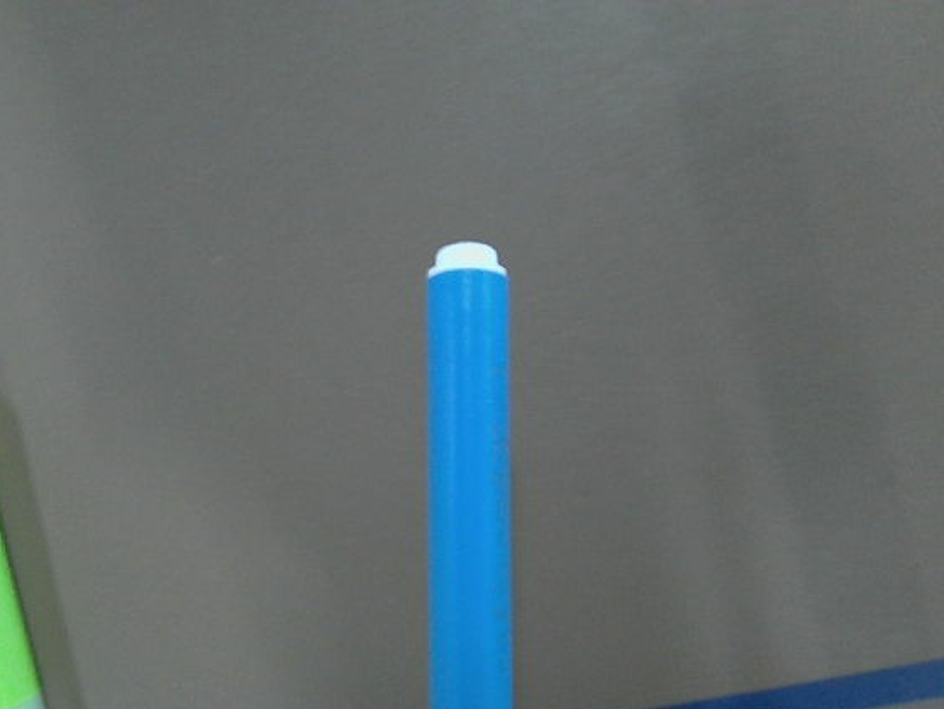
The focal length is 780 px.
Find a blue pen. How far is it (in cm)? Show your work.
Pixel: (466, 279)
Edge pixels: (431, 528), (509, 528)
Size in the image = 509 − 431 = 78 px
Physical size ≈ 1.4 cm
Depth = focal length × physical size ÷ size in the image = 780 × 1.4 ÷ 78 = 14.0 cm
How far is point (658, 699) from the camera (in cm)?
23.4
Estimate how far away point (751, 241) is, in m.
0.22
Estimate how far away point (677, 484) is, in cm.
22.9
